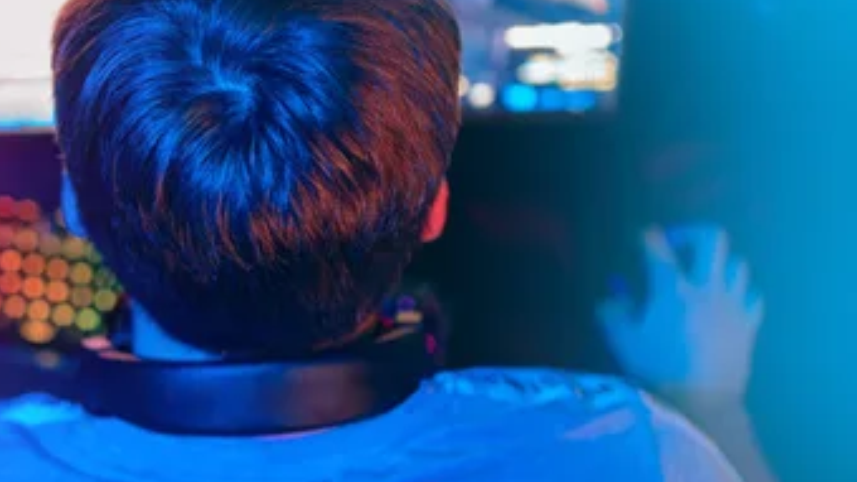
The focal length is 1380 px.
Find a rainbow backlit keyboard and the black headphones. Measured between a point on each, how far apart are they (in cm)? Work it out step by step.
Rainbow backlit keyboard: pixel (16, 271), depth ≈ 90.1 cm
Black headphones: pixel (255, 387), depth ≈ 61.9 cm
Difference in the image plane ≈ 15.4 cm
Depth difference = 90.1 - 61.9 = 28.2 cm
Straight-line distance = √(difference in the image plane² + depth difference²) = √(15.4² + 28.2²) = 32.1 cm
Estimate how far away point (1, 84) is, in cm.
94.2
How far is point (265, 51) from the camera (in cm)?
58.7
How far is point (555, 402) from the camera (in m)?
0.67
